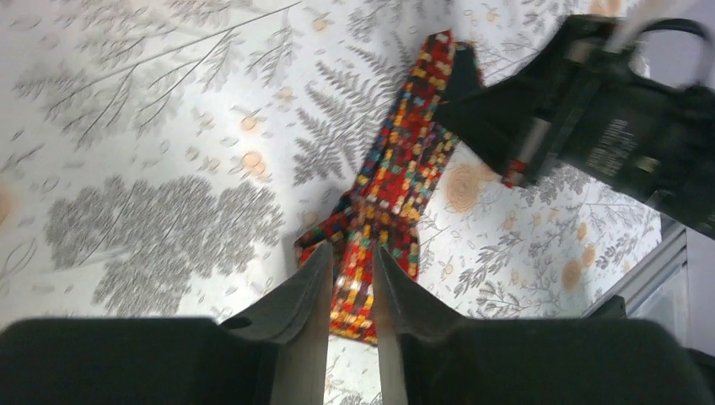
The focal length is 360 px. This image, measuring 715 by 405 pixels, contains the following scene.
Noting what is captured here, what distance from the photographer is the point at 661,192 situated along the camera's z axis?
7.31 inches

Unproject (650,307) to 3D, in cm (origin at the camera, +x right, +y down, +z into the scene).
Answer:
(45.1, 15.7, 55.5)

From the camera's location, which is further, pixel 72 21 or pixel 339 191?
pixel 339 191

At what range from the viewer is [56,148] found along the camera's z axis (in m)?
0.192

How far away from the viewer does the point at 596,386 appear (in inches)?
1.19

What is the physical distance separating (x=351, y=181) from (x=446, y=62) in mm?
127

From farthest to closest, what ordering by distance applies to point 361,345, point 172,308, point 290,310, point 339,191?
1. point 361,345
2. point 339,191
3. point 172,308
4. point 290,310

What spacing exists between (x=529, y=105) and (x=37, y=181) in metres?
0.286

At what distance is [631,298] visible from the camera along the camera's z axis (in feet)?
1.707

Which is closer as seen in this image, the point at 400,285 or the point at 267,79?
the point at 400,285

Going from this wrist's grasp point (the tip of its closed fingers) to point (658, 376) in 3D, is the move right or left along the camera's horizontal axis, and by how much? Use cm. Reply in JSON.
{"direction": "right", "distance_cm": 2.8}

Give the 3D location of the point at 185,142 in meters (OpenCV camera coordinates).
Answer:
(-0.107, -0.040, 0.222)

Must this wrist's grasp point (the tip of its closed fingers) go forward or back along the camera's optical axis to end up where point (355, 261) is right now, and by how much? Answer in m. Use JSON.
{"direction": "forward", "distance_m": 0.081}

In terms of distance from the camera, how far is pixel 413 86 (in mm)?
287

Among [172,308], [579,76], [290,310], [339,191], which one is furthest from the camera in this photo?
[339,191]

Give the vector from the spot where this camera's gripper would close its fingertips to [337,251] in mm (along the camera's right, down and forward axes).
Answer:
(-13, 12, 98)

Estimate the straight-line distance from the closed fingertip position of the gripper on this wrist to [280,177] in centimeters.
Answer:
12.4

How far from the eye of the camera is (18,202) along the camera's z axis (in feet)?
0.613

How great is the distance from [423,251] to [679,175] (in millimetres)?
187

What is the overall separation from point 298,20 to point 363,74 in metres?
0.061

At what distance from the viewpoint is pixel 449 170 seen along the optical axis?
33.0 centimetres

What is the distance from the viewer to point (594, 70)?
7.07 inches

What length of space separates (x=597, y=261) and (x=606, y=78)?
368mm

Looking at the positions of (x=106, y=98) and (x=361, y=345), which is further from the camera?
(x=361, y=345)

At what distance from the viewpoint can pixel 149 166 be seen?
8.44 inches

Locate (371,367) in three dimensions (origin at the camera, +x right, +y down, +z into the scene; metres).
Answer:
(0.010, 0.138, 0.310)
